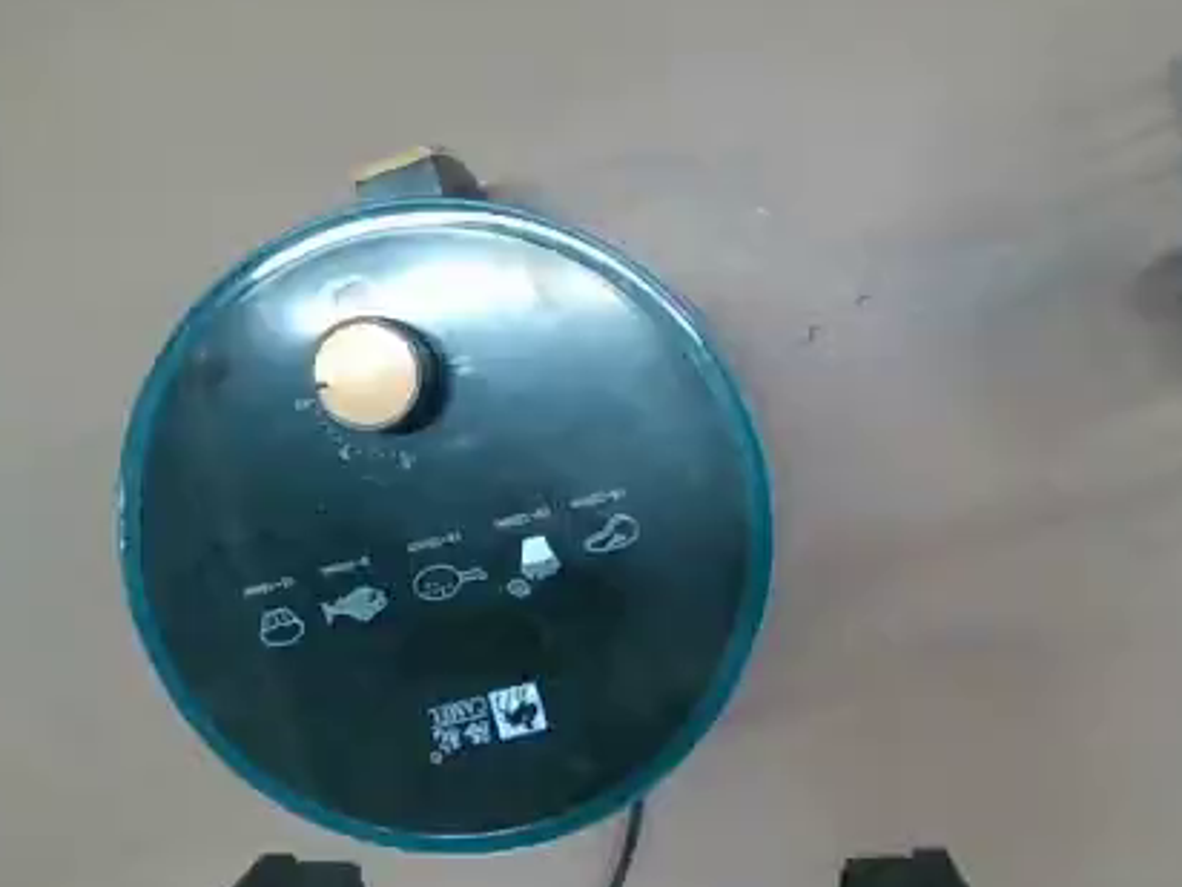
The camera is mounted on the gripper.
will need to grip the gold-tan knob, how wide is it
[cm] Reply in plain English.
3.3 cm wide.
